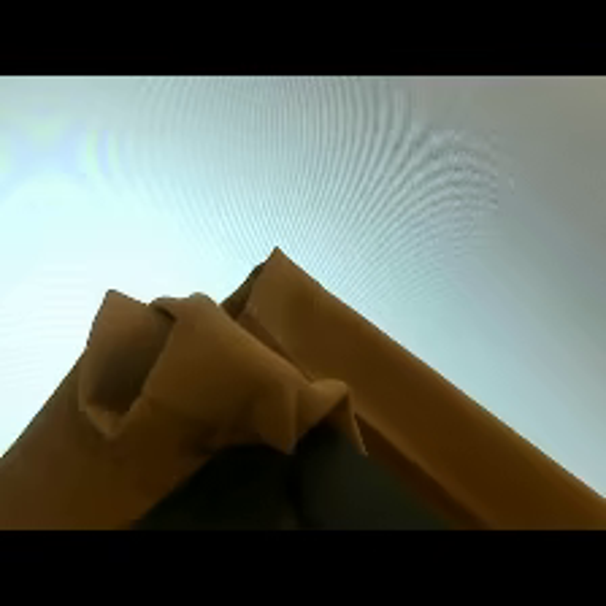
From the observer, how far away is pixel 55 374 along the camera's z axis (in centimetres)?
27.0

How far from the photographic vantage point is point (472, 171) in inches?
13.04

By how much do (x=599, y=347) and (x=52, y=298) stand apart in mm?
258

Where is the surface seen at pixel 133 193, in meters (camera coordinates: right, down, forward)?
(-0.068, -0.055, 0.298)

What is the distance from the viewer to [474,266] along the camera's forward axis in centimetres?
31.5

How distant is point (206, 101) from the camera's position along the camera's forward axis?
31.5 centimetres

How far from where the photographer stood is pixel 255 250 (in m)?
0.300

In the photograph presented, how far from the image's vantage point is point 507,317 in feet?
1.018

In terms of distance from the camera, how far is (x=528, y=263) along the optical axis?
1.059 feet

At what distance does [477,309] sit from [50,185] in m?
0.206

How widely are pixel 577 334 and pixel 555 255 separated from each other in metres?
0.041

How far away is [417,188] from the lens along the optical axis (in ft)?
1.056

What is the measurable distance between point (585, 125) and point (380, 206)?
0.432 ft

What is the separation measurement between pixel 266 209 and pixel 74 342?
105mm

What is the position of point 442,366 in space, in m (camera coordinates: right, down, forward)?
(0.074, 0.024, 0.299)

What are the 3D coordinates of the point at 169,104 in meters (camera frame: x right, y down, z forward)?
(-0.054, -0.101, 0.312)

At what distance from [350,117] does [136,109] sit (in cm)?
10.5

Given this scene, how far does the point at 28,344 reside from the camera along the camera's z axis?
10.69 inches
